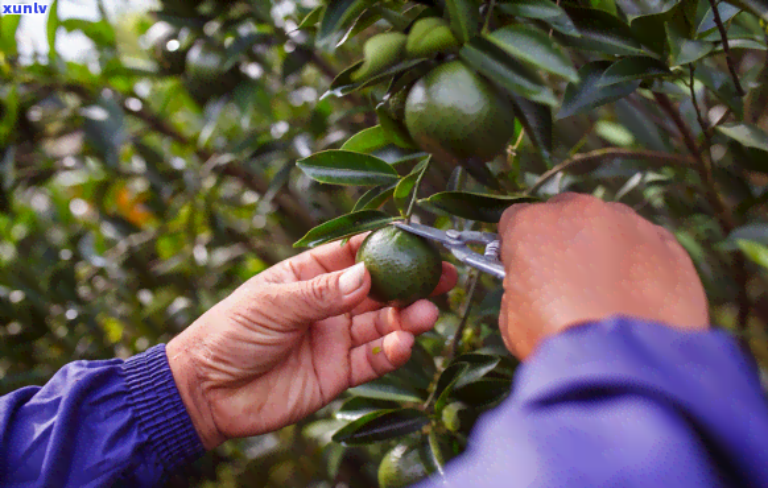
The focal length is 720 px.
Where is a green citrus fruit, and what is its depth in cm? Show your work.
Location: (458, 115)
Opposite edges: (411, 89), (507, 141)
Apparent span = √((507 − 411)² + (141 − 89)²) = 109 px
Physical span ≈ 6.1 cm
Distance from the camera = focal length × physical span / apparent span = 720 × 6.1 / 109 = 40.3 cm
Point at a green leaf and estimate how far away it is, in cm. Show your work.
Location: (474, 205)
Opposite edges: (418, 202), (536, 201)
Apparent span = √((536 − 418)² + (202 − 201)²) = 118 px
Physical span ≈ 7.1 cm
Distance from the camera = focal length × physical span / apparent span = 720 × 7.1 / 118 = 43.3 cm
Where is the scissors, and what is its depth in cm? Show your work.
Location: (462, 245)
Opposite edges: (393, 222), (503, 265)
Apparent span = √((503 − 393)² + (265 − 222)²) = 118 px
Physical span ≈ 7.6 cm
Distance from the camera = focal length × physical span / apparent span = 720 × 7.6 / 118 = 46.4 cm
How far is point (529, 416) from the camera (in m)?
0.323
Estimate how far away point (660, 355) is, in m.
0.329
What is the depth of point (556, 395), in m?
0.323
